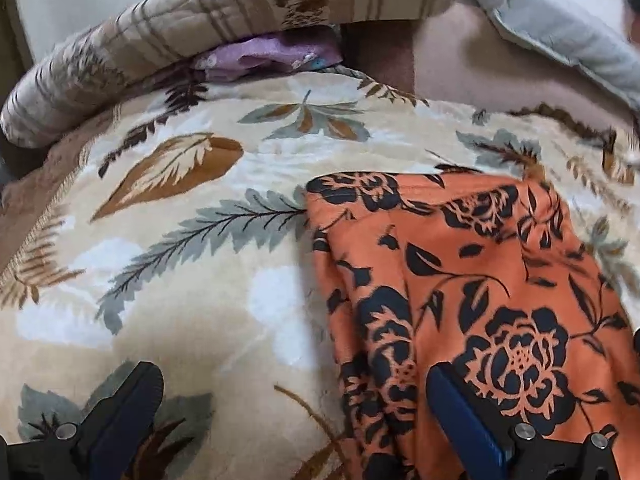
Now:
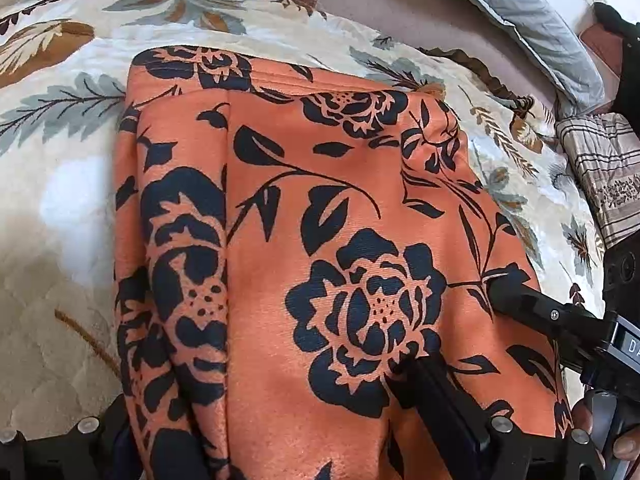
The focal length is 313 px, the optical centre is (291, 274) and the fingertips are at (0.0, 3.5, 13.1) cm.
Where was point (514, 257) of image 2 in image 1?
[617, 308]
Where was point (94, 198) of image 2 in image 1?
[294, 299]
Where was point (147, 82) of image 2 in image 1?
[325, 208]
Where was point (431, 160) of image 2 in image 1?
[543, 238]
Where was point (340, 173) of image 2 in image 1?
[479, 269]
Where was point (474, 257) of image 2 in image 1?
[585, 312]
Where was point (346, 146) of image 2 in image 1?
[479, 246]
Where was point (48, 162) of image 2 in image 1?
[246, 270]
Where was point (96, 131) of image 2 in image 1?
[280, 243]
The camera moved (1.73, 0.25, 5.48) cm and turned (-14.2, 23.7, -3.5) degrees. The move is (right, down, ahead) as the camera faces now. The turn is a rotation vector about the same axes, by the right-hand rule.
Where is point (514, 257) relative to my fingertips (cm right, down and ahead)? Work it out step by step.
In image 1: (617, 308)
Lens distortion: too large to triangulate
Depth by eye ≈ 14.6 cm
Right of the camera ≈ 12.8 cm
Down from the camera ≈ -1.0 cm
Offset = (right, down, depth) - fingertips = (12.8, -1.0, 14.6) - (0.0, 3.5, 13.1) = (12.8, -4.5, 1.5) cm
Between the fingers? no
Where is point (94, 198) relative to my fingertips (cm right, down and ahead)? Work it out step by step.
In image 1: (294, 299)
Lens distortion: too large to triangulate
Depth by eye ≈ 12.7 cm
Right of the camera ≈ -9.6 cm
Down from the camera ≈ -3.7 cm
Offset = (right, down, depth) - fingertips = (-9.6, -3.7, 12.7) - (0.0, 3.5, 13.1) = (-9.6, -7.2, -0.4) cm
Between the fingers? no
